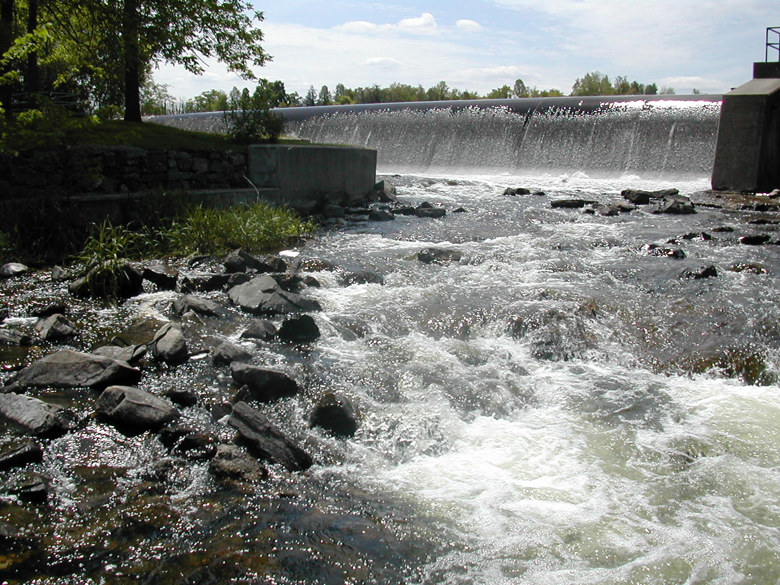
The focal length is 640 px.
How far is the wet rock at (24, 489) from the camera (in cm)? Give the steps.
Opposite edges: (6, 481), (47, 499)
Real size ≈ 24.0 cm
Size in the image = √((47 − 6)² + (499 − 481)²) = 45 px
Depth = focal length × real size ÷ size in the image = 640 × 24.0 ÷ 45 = 341.3 cm
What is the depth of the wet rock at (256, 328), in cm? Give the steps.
Opposite edges: (244, 330), (275, 335)
Real size ≈ 31.2 cm
Size in the image = √((275 − 244)² + (335 − 330)²) = 31 px
Depth = focal length × real size ÷ size in the image = 640 × 31.2 ÷ 31 = 644.1 cm
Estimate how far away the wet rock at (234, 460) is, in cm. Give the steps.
Opposite edges: (209, 464), (267, 472)
Real size ≈ 35.2 cm
Size in the image = √((267 − 209)² + (472 − 464)²) = 59 px
Depth = focal length × real size ÷ size in the image = 640 × 35.2 ÷ 59 = 381.8 cm
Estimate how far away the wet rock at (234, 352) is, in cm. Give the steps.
Opposite edges: (212, 356), (251, 355)
Real size ≈ 34.6 cm
Size in the image = √((251 − 212)² + (356 − 355)²) = 39 px
Depth = focal length × real size ÷ size in the image = 640 × 34.6 ÷ 39 = 567.8 cm
